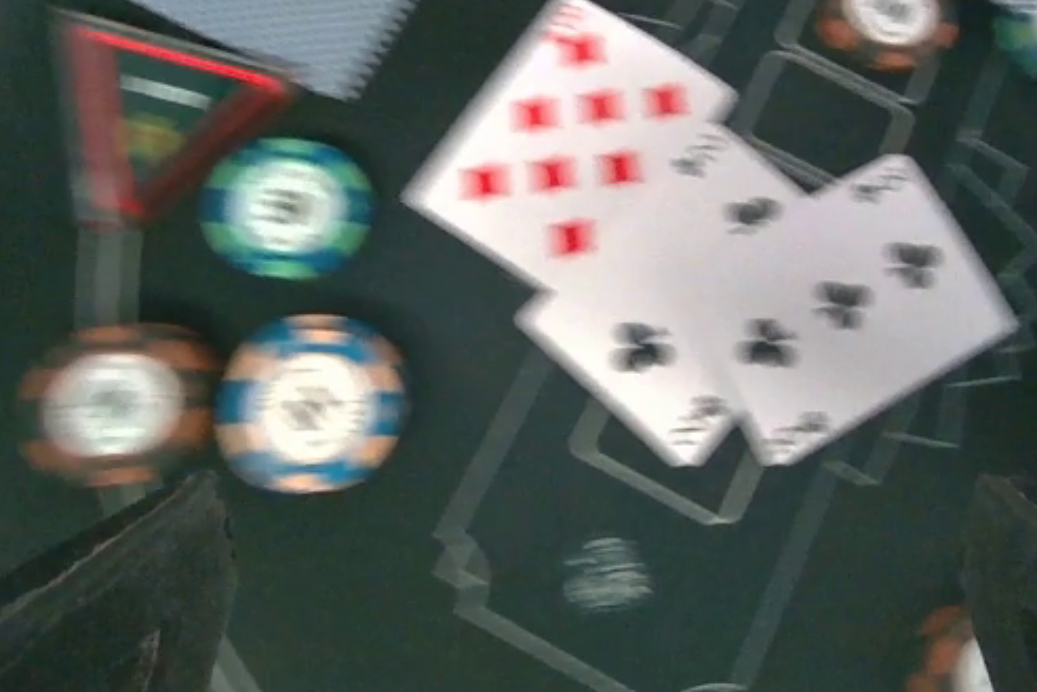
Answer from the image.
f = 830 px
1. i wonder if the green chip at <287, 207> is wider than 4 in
nope
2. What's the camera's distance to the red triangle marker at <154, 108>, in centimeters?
24.1 cm
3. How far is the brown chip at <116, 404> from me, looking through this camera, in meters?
0.208 m
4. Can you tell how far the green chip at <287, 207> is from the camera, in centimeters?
23.0 cm
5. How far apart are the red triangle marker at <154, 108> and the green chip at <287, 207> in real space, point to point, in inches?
2.1 in
